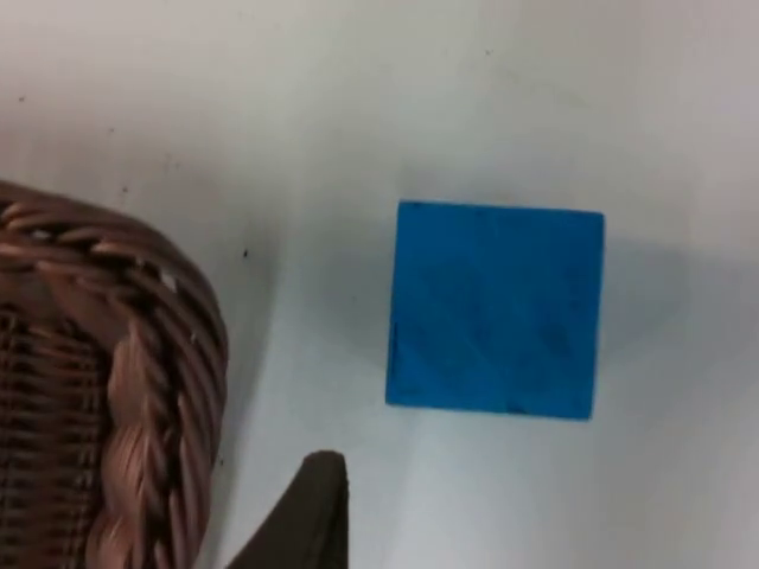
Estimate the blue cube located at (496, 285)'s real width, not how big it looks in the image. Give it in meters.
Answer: Something like 0.049 meters.
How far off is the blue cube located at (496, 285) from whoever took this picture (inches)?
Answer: About 6.8 inches.
